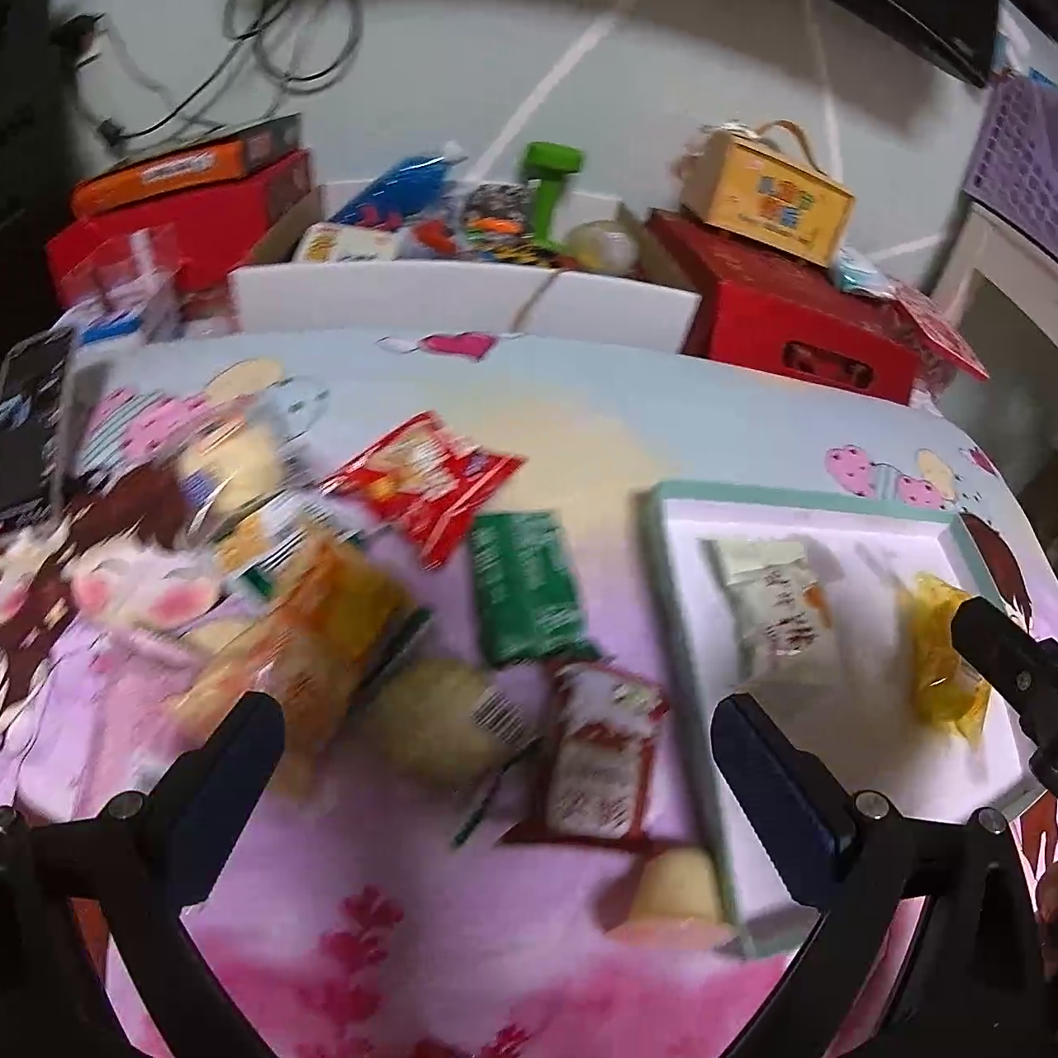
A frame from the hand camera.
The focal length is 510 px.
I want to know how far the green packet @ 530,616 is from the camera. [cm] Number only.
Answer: 20.9
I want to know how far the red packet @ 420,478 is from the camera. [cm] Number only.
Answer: 22.7
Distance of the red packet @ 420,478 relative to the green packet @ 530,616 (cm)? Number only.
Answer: 7.9
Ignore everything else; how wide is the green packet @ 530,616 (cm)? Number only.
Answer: 4.3
